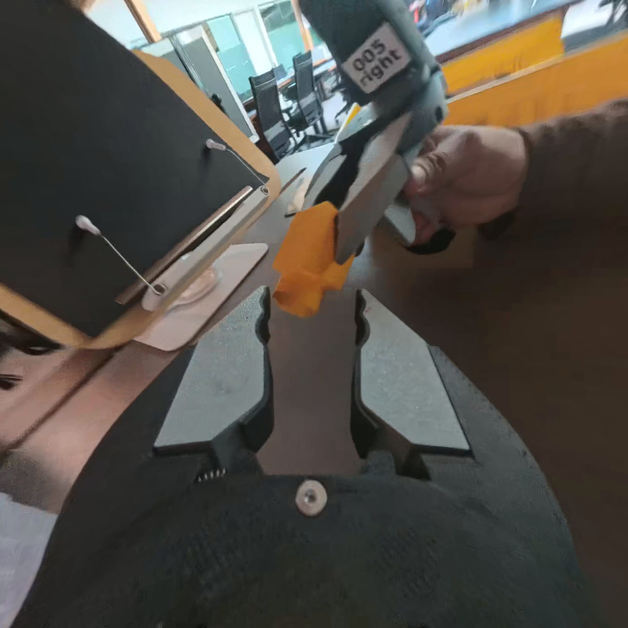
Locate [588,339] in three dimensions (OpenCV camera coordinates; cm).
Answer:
(17.9, 1.7, 17.1)

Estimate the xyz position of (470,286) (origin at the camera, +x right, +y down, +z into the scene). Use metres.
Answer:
(0.139, -0.025, 0.234)

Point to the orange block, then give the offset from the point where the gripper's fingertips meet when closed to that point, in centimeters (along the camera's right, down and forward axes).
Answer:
(311, 260), offset (-0.1, -1.3, -1.8)

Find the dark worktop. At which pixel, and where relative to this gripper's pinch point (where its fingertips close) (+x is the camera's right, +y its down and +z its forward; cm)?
(476, 340), offset (12.3, 3.4, 4.6)

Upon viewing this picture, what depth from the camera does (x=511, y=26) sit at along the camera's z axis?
1.074 metres

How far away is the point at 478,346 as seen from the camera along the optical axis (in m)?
0.195

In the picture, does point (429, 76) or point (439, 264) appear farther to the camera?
point (439, 264)

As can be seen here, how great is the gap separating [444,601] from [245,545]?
3.1 centimetres

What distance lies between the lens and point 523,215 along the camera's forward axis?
21.8cm

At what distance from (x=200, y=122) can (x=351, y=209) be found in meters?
0.329

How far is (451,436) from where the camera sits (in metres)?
0.064

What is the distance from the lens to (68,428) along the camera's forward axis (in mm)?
302

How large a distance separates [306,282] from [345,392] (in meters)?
0.111

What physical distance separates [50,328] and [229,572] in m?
0.264

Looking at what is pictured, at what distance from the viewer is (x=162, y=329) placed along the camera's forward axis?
371 millimetres

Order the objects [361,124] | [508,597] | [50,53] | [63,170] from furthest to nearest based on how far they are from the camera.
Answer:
[50,53]
[63,170]
[361,124]
[508,597]

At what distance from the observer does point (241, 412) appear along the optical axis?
6.9cm

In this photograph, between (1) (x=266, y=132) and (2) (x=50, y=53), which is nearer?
(2) (x=50, y=53)

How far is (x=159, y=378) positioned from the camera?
8.0 centimetres
